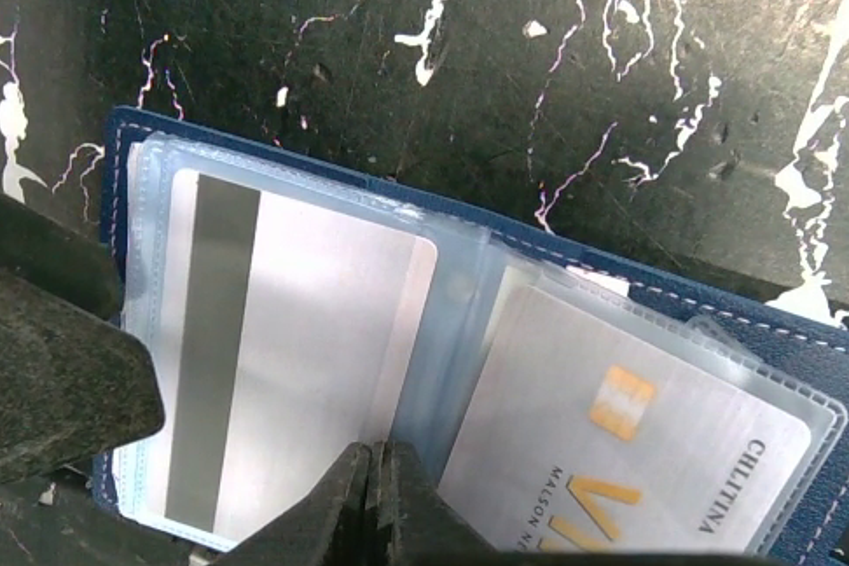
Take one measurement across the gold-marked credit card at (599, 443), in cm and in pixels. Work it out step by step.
Physical span ≈ 5.7 cm
Edges: (472, 398), (779, 509)
Span in the image = √((779 − 472)² + (509 − 398)²) = 326 px
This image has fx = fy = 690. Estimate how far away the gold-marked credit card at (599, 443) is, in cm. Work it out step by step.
Depth = focal length × physical span ÷ span in the image = 690 × 5.7 ÷ 326 = 12.1 cm
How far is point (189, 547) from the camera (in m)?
0.193
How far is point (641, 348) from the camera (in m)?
0.116
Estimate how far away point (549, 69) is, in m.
0.119
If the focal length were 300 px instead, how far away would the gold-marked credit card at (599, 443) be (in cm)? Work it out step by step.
Depth = focal length × physical span ÷ span in the image = 300 × 5.7 ÷ 326 = 5.2 cm
